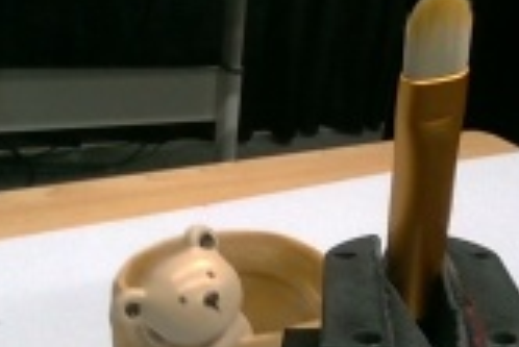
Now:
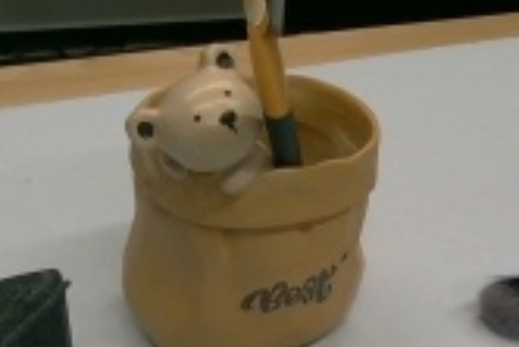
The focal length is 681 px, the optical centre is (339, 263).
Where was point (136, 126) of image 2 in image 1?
[123, 306]
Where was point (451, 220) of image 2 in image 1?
out of view
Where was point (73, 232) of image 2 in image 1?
out of view
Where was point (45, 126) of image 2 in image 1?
[14, 263]
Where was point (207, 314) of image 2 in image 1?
out of view
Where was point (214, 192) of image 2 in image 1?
out of view
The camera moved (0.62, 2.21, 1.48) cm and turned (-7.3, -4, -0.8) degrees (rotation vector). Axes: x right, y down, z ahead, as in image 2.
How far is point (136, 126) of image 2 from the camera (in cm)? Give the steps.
Same point in image 1: (123, 306)
Lens distortion: small
With the camera's turn undone = (123, 306) rotated by (7.3, 4, 0.8) degrees = (174, 216)
Disparity in y = 216 − 126 = 90 px
Pixels from centre = 216 − 263 = -47 px
Depth = (focal length × move down − pixels from centre × move ahead) / disparity = (681 × 2.21 − (-47) × 1.48) / 90 = (1505.01 − (-69.56)) / 90 = 1574.57 / 90 = 17.5 cm
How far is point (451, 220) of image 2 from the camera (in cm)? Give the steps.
Same point in image 1: out of view, so can't triangulate
Depth ≈ 32.5 cm
